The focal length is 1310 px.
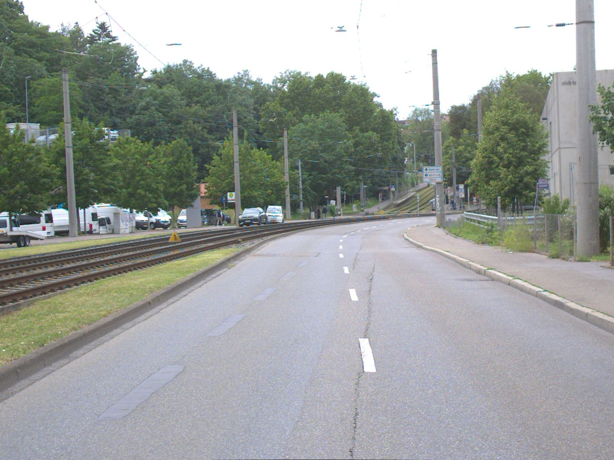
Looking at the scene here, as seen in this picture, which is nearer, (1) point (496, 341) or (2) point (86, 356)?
(2) point (86, 356)

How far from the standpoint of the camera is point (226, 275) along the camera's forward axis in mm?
28780

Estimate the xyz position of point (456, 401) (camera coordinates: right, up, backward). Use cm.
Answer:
(117, -134, -1029)

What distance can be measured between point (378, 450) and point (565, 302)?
12.4 metres

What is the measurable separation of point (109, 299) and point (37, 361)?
27.5ft

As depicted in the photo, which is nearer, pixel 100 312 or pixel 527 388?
pixel 527 388

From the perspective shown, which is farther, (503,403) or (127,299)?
(127,299)

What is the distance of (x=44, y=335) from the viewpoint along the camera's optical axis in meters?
14.5

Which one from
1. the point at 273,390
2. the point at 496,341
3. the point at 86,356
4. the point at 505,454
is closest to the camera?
the point at 505,454

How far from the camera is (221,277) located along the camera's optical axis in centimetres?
2767

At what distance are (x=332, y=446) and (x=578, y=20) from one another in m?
27.3

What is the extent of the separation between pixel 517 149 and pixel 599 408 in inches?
1902

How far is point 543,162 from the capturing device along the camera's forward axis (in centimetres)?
5797

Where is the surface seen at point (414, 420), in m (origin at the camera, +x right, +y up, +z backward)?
(0.78, -1.37, -9.53)

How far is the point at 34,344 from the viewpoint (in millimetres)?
13164

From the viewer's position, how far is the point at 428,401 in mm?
10324

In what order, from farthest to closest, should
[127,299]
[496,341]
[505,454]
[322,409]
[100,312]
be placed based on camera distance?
[127,299] → [100,312] → [496,341] → [322,409] → [505,454]

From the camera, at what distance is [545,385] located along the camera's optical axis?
11307 millimetres

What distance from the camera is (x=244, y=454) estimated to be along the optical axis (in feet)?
26.9

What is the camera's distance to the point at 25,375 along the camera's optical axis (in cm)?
1120

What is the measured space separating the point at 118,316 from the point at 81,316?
0.71m

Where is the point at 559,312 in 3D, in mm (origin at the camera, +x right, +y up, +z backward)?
(3599, -1167, -18737)

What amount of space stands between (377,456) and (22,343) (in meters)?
6.74
